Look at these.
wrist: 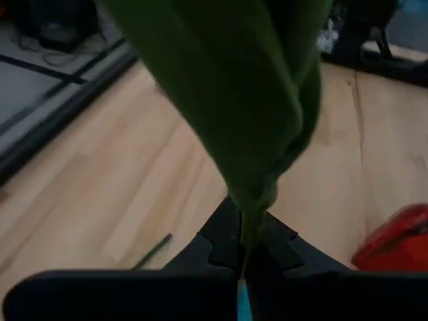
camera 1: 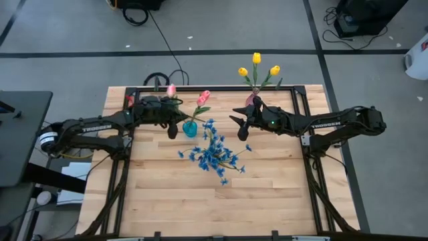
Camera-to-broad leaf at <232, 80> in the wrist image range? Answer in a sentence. The distance from the camera to the broad leaf at <232, 80> in the wrist image is 58 millimeters.
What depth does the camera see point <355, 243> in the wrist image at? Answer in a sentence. The camera is separated from point <355, 243> in the wrist image by 306 millimeters.
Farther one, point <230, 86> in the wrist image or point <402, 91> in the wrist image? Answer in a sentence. Of point <230, 86> in the wrist image and point <402, 91> in the wrist image, the one with the larger depth is point <402, 91> in the wrist image.
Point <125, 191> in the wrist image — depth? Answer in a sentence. The distance between the camera and point <125, 191> in the wrist image comes out to 322 millimeters.
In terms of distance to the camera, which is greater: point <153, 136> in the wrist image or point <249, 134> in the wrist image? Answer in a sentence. Ranking point <153, 136> in the wrist image and point <249, 134> in the wrist image by depth, the farther comes out as point <153, 136> in the wrist image.
